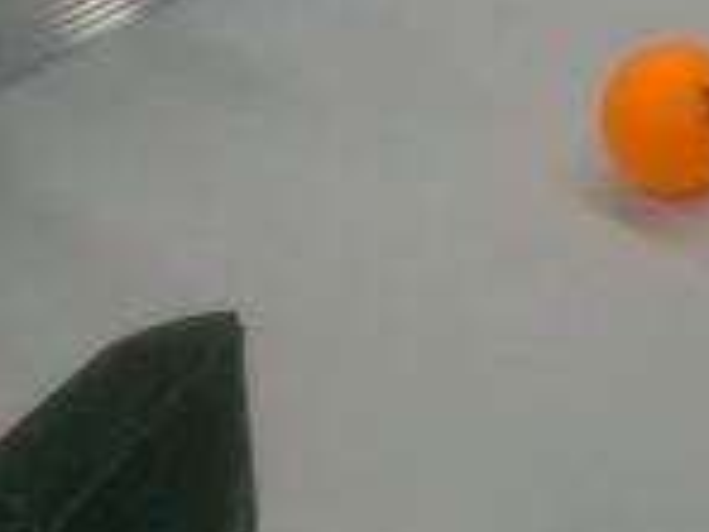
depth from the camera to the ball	0.26 metres
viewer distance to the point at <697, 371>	0.24 metres
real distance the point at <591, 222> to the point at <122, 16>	0.23 metres
